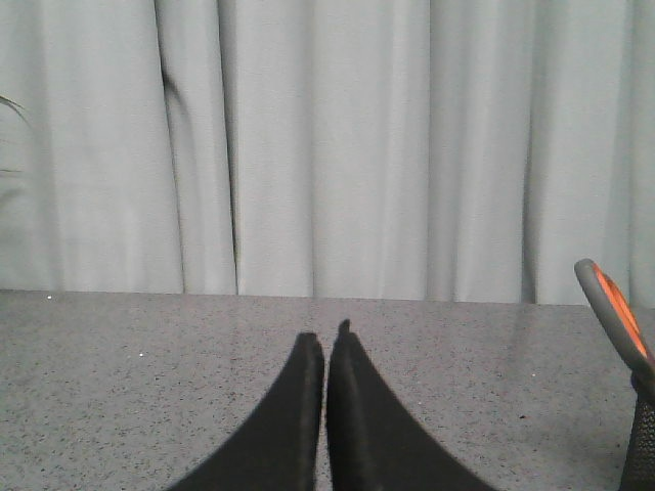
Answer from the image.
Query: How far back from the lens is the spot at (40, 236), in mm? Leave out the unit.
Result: 675
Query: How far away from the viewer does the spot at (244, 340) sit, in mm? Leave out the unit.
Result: 564
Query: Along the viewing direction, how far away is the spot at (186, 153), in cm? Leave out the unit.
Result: 66.4
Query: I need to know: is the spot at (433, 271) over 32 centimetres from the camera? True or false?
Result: true
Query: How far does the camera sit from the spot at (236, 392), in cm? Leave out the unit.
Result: 46.4
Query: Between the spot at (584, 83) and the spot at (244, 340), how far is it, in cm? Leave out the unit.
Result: 52.9
